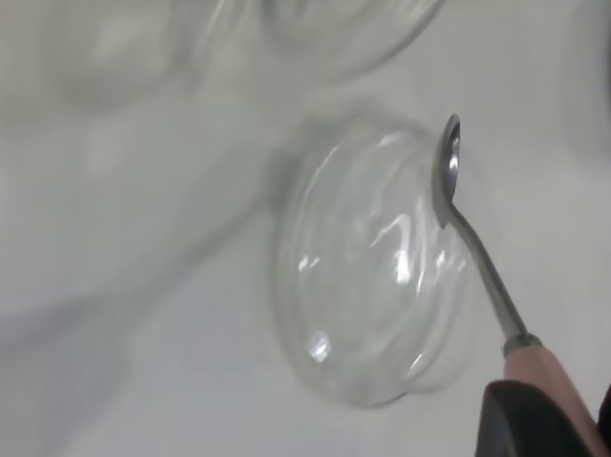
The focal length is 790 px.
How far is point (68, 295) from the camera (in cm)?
17.8
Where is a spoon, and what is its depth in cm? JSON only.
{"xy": [447, 185], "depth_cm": 28.5}
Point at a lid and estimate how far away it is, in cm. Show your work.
Position in the image: (372, 290)
Endpoints: (362, 113), (378, 403)
Size in the image = √((378 − 362)² + (403 − 113)²) = 290 px
Actual size ≈ 9.6 cm
Distance = focal length × actual size ÷ size in the image = 790 × 9.6 ÷ 290 = 26.2 cm
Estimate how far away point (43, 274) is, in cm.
17.3
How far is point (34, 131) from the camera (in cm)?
16.9
